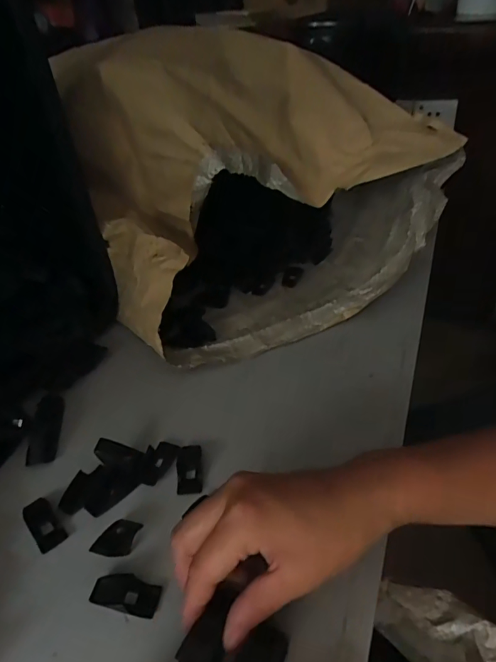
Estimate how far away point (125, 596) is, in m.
0.273
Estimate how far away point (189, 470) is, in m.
0.341
